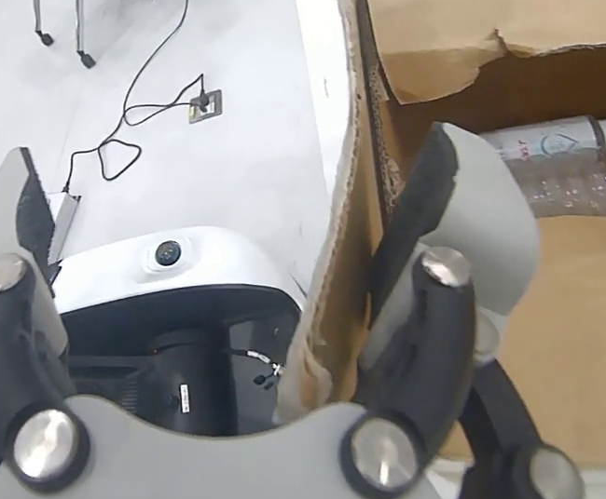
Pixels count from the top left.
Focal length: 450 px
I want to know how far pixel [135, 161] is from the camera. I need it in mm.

1409 mm

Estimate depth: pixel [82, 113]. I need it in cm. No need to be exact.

159 cm

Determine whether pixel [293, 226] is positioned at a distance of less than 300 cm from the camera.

yes

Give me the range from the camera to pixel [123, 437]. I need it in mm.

62 mm

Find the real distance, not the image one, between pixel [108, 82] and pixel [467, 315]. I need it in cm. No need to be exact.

187 cm

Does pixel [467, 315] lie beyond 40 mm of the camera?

yes

